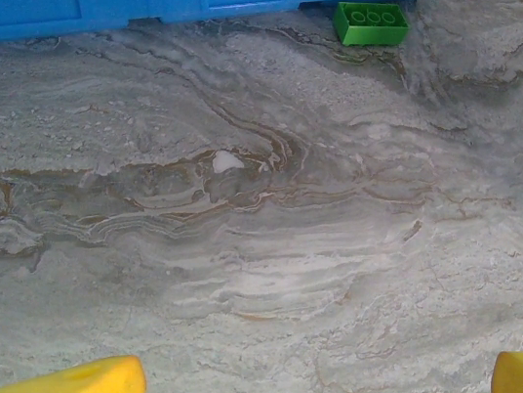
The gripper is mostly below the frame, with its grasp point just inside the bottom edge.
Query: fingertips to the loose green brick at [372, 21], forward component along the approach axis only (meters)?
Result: 0.329 m.
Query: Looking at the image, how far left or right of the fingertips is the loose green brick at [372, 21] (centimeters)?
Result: 5.1 cm to the right.
